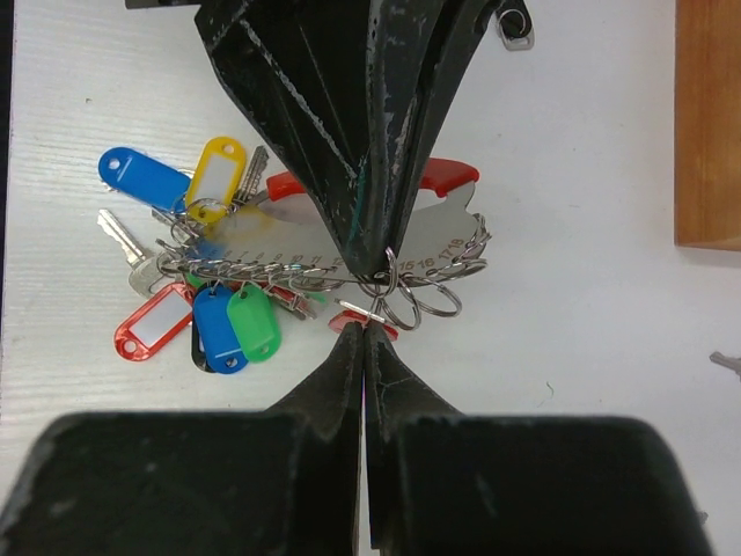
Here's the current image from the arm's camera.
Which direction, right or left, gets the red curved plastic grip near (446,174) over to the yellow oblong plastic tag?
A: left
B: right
A: left
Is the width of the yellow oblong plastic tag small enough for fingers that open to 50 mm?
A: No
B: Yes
B: Yes
